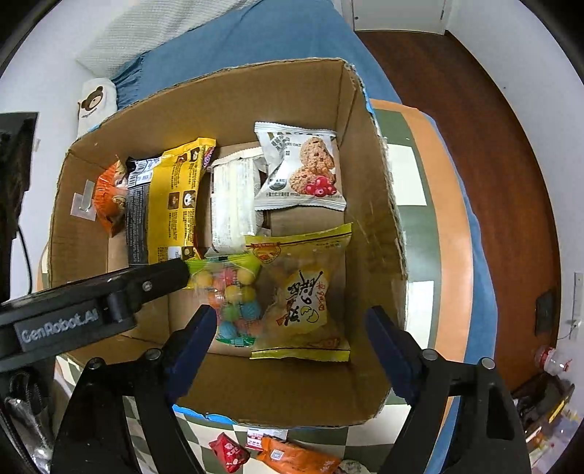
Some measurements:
Comparing the yellow snack bag near 303,292 and the open cardboard box near 365,153, the smaller distance from the camera belongs to the open cardboard box.
The cranberry cookie packet near 303,171 lies at roughly 0.181 metres from the camera.
The distance of the open cardboard box near 365,153 from the checkered desk near 409,168 is about 0.096 metres.
The range from the camera to the checkered desk near 409,168 is 0.198 metres.
The spot at 352,369 is at a depth of 0.161 metres.
